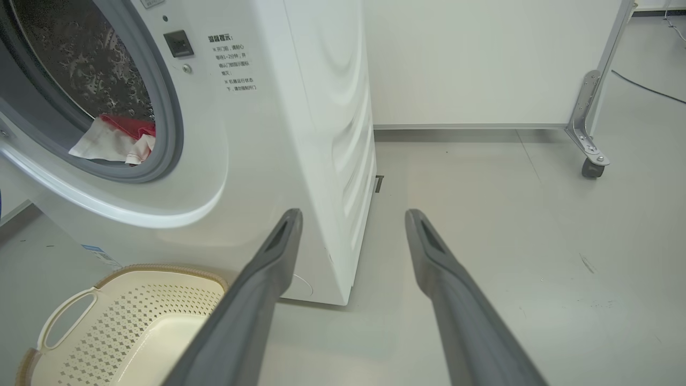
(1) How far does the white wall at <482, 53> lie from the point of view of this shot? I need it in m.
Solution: about 0.672 meters
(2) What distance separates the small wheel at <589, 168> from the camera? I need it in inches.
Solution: about 25.4 inches
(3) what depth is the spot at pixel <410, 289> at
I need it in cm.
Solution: about 51.9 centimeters
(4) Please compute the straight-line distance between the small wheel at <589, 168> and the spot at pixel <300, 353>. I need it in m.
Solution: about 0.820 meters
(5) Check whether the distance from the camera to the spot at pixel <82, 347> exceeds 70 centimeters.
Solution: no
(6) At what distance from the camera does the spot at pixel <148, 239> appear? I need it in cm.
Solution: about 45.2 centimeters
